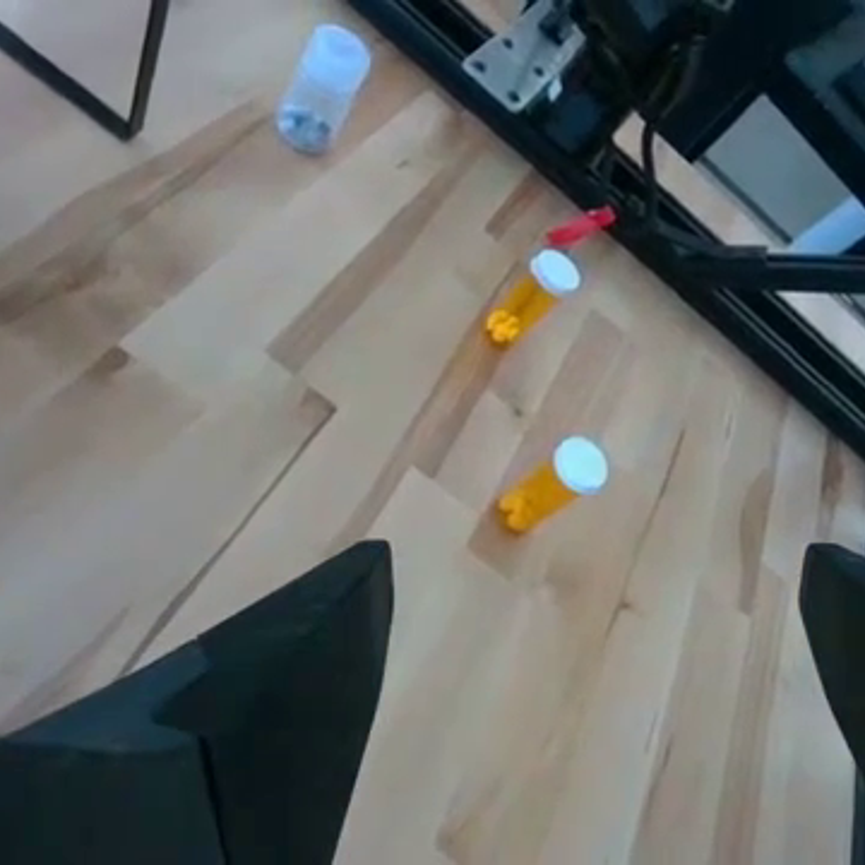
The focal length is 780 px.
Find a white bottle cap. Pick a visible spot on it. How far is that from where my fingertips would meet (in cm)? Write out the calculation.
Where the fingertips would meet: at (602, 575), depth ≈ 11.0 cm
White bottle cap: at (335, 61), depth ≈ 39.7 cm
Forward = object depth − fingertip depth = 39.7 − 11.0 = 28.7 cm
Right of the fingertips ≈ -11.0 cm
Down from the fingertips ≈ -21.3 cm
Distance = √(forward² + right² + down²) = √(28.7² + (-11.0)² + (-21.3)²) = 37.4 cm
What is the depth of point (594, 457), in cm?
36.0
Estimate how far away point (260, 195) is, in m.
0.401
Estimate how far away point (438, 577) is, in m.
0.356
